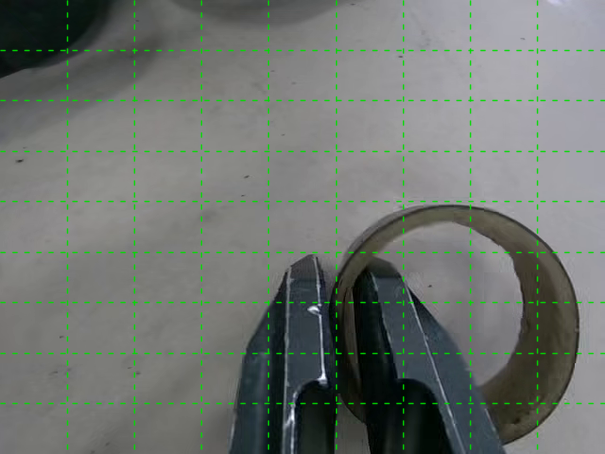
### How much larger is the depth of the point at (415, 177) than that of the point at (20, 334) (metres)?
0.030 meters

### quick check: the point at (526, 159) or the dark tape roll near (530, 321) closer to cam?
the dark tape roll near (530, 321)

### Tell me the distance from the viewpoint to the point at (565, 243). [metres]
0.114 meters

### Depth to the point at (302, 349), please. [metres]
0.063 meters

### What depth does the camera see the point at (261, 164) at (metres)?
0.112 meters

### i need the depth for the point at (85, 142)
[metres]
0.105 meters

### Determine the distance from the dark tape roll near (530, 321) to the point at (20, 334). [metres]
0.122 meters

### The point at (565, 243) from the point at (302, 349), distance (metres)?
0.098 meters

